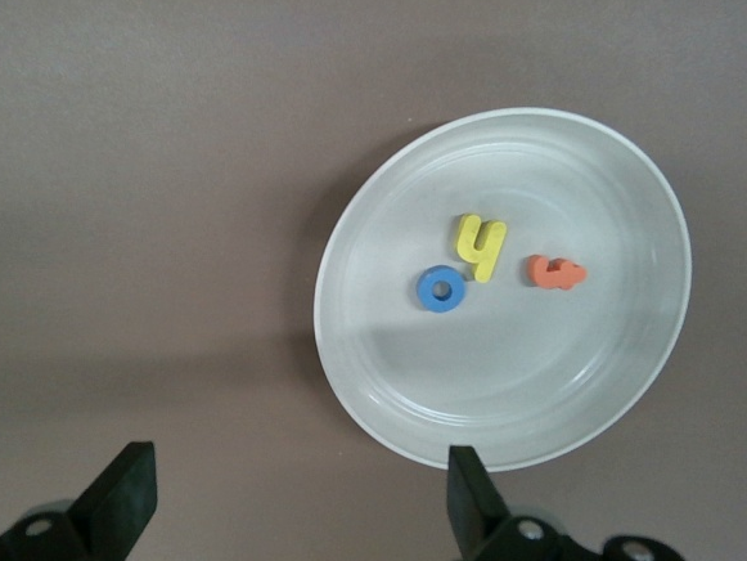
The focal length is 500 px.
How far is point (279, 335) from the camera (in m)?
0.280
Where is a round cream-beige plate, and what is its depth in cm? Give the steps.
Position in the image: (324, 301)
Edges: (315, 290), (689, 290)
Size in the image = 689 - 315 = 374 px
Real size: about 19.7 cm
Depth = focal length * real size / size in the image = 500 * 19.7 / 374 = 26.3 cm
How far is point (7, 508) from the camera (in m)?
0.301
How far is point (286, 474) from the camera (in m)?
0.307
